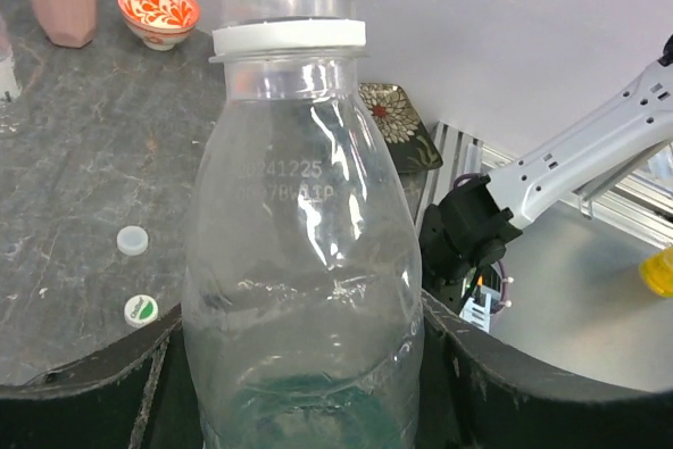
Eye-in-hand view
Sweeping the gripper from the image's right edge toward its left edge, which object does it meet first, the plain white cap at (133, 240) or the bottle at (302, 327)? the bottle
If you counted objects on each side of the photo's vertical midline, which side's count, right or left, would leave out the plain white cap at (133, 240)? right
